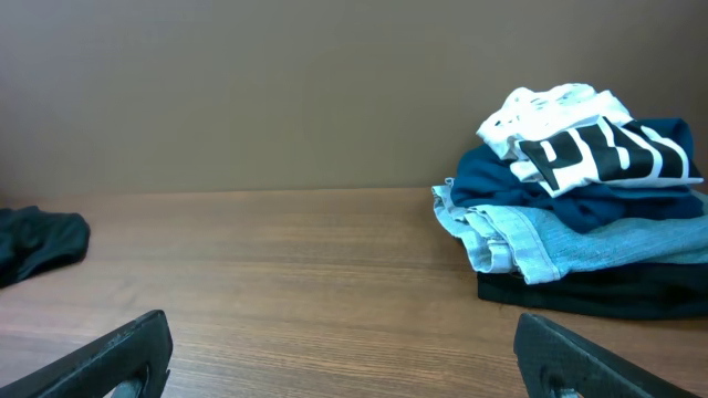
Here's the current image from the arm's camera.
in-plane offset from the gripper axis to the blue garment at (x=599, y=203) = right 9.4 inches, down 3.0 inches
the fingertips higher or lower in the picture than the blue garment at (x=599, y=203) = lower
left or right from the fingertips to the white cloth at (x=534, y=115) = right
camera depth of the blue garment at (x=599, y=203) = 13.5 inches
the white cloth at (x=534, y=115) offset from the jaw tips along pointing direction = 14.3 inches
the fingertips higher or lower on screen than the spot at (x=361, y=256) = lower
